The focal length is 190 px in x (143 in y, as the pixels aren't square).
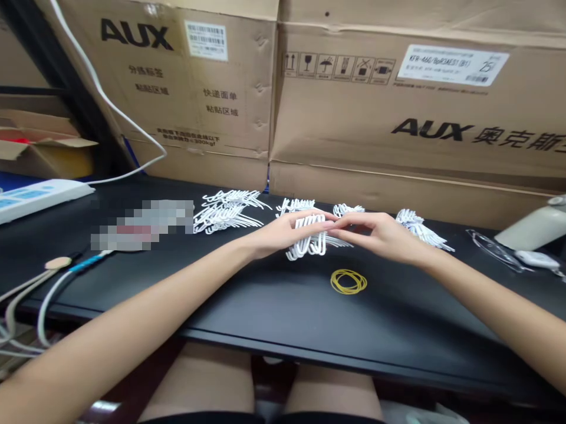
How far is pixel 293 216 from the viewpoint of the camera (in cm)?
26.7

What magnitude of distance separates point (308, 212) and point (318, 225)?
40 millimetres

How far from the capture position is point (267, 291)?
27.4 centimetres

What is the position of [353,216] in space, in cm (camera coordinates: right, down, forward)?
(9.2, 0.8, 23.3)

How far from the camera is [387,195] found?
45.7cm

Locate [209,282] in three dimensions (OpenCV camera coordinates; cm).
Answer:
(-8.3, 10.7, 21.8)

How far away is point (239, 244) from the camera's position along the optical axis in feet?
0.774

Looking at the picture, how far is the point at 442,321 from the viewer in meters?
0.258

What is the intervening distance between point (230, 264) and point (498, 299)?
0.966 ft

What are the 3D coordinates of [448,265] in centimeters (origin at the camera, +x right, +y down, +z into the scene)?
(17.5, 7.6, 18.0)

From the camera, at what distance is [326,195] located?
483 mm

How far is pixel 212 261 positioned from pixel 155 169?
0.481 m

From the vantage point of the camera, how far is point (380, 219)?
21.3 centimetres

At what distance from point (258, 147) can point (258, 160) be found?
0.038 metres

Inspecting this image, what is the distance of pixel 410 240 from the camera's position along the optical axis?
0.194 m

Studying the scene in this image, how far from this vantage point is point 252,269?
0.296m
